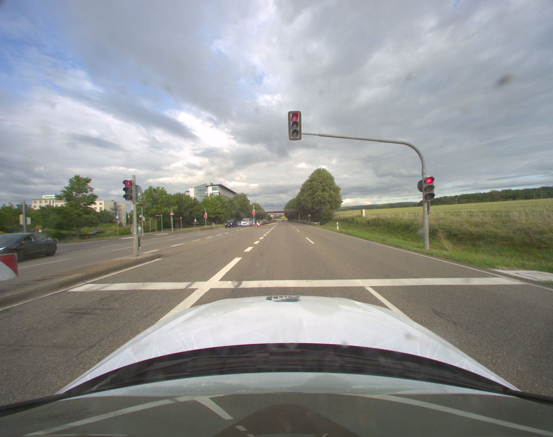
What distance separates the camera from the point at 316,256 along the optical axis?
827 cm

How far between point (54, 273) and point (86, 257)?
14.4 feet

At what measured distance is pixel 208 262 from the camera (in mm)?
7489

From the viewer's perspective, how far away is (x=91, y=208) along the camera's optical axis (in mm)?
43867

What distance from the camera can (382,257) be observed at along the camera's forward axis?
7.74 metres

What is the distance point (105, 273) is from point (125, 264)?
0.84 m

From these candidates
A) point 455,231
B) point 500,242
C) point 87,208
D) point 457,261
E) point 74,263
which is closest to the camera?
point 457,261

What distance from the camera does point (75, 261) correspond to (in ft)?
30.6

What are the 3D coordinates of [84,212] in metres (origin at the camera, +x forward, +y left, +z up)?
(42.90, 40.59, 1.05)

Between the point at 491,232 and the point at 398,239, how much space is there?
4447 millimetres

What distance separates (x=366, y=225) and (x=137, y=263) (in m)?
23.9

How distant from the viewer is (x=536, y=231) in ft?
28.3

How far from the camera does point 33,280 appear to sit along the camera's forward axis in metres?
5.31

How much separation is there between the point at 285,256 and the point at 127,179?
22.6 feet

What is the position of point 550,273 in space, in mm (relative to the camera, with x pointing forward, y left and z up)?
(5598, -7296, -1502)

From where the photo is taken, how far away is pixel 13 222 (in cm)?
3992

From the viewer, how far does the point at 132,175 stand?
8.40 metres

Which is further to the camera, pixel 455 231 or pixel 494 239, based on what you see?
pixel 455 231

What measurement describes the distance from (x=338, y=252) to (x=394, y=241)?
5.51 m

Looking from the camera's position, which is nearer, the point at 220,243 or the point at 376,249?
the point at 376,249

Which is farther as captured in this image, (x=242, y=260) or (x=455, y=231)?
(x=455, y=231)

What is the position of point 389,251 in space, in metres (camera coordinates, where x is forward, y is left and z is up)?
(9.13, -4.81, -1.50)

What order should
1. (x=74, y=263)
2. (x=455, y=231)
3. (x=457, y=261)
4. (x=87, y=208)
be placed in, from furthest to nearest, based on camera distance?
(x=87, y=208) → (x=455, y=231) → (x=74, y=263) → (x=457, y=261)
